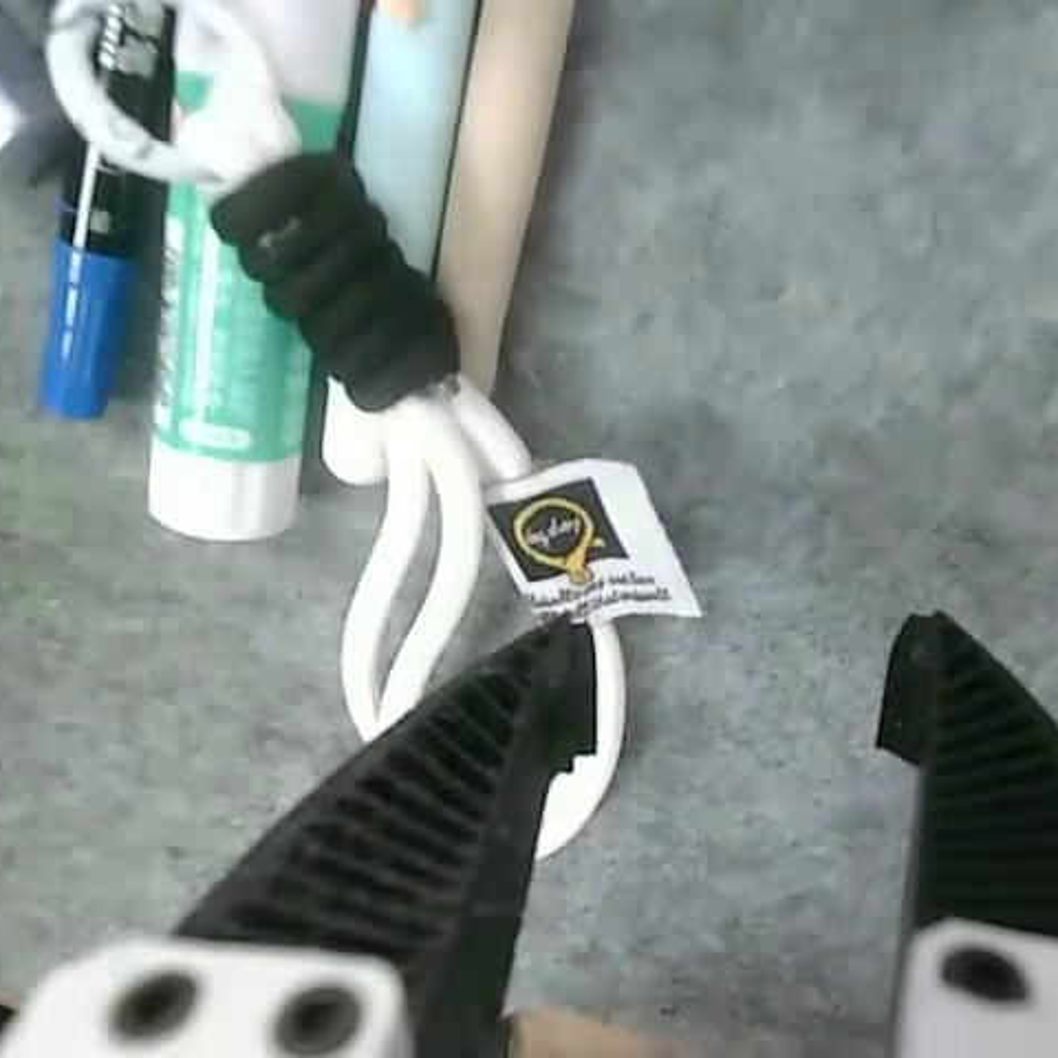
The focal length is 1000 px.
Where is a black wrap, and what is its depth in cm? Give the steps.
Position in the image: (338, 274)
Edge pixels: (290, 321), (397, 247)
Size in the image = √((397 - 290)² + (321 - 247)²) = 130 px
Physical size ≈ 1.5 cm
Depth = focal length · physical size / size in the image = 1000 · 1.5 / 130 = 11.5 cm
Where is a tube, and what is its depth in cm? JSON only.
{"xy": [234, 375], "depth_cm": 13.3}
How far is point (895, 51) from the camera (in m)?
0.125
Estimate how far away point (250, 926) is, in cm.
8.2
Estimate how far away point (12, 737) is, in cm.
17.1
